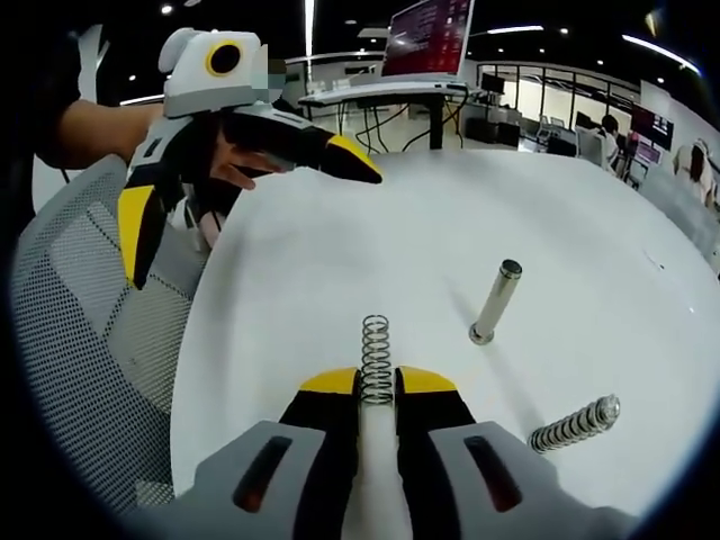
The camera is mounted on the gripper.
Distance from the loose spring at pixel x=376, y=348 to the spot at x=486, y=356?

approx. 6.8 centimetres

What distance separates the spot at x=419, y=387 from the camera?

approx. 8.4 centimetres

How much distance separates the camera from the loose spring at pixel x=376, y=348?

approx. 13.6 centimetres

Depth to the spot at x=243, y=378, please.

approx. 12.0 centimetres

